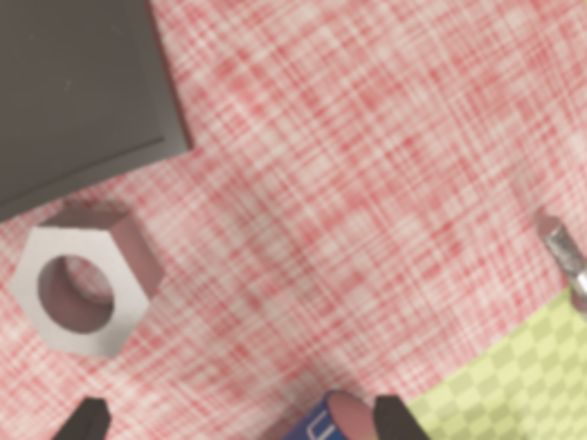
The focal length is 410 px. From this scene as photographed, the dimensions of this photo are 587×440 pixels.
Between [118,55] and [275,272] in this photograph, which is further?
[275,272]

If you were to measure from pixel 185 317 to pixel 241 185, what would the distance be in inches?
1.83

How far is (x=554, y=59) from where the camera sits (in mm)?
114

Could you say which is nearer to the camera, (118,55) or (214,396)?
(118,55)

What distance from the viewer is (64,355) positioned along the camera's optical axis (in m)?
0.127

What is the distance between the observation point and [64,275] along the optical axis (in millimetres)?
118

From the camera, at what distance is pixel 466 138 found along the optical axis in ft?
0.391

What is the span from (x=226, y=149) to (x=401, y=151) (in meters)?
0.051

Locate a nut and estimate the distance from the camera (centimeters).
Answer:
(59, 295), 11.2 centimeters

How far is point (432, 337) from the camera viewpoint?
0.136m

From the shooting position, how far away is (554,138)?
121mm

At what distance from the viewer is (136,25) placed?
94 mm

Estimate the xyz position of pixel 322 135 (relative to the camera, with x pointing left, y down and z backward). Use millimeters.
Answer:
(-8, -24, -116)

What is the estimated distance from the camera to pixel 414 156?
0.119 metres

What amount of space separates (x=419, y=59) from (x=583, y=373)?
15.6cm

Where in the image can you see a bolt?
[567, 254]

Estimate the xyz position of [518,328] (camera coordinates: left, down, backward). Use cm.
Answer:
(-8.7, 3.9, -13.9)

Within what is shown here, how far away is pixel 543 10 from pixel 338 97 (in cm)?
8.0
